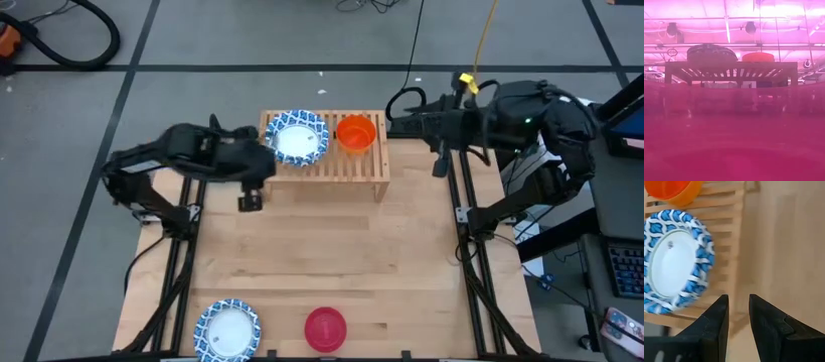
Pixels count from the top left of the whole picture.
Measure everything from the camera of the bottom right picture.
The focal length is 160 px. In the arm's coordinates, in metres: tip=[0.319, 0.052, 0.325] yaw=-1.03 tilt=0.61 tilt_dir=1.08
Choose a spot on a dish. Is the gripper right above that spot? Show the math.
Dish: at (667, 261)
Spot straight below the gripper: (775, 300)
Offset right in the image ≈ -0.204 m
Offset up in the image ≈ 0.083 m
Image right, in the arm's axes = (cos(yaw), sin(yaw)) = (cos(-1.03), sin(-1.03)) = (0.515, -0.857)
Image up, in the arm's axes = (-sin(yaw), cos(yaw)) = (0.857, 0.515)
Move = offset right × image right + offset up × image up = -0.204 × (0.515, -0.857) + 0.083 × (0.857, 0.515) = (-0.034, 0.218) m
Target = tip + move = (0.319, 0.052) + (-0.034, 0.218) = (0.285, 0.270) m
Length of the move = √((-0.034)² + 0.218²) = 0.221 m
Lined up (within 0.02 m)? 0.221 ≥ 0.02, so no
